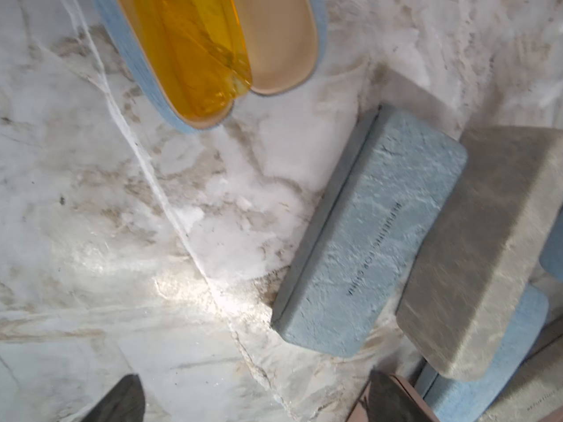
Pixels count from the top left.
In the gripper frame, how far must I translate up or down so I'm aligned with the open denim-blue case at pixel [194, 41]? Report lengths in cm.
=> 9.5 cm up.
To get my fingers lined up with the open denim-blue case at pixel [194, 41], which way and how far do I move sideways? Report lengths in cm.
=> 3.2 cm left.
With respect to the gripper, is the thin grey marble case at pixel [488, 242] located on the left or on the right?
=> Right.
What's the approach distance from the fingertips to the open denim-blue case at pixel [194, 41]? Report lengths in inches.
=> 4.8 in.
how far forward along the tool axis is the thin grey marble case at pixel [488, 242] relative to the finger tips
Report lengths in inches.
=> 4.1 in.
